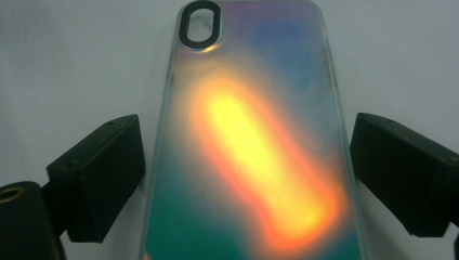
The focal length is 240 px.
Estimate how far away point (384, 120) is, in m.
0.07
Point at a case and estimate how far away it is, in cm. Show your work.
Pixel: (254, 108)
Edges: (158, 130), (344, 130)
Size in the image = 344 − 158 = 186 px
Actual size ≈ 6.8 cm
Distance = focal length × actual size / size in the image = 240 × 6.8 / 186 = 8.8 cm
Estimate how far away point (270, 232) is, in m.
0.07
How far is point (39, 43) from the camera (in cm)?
13.4
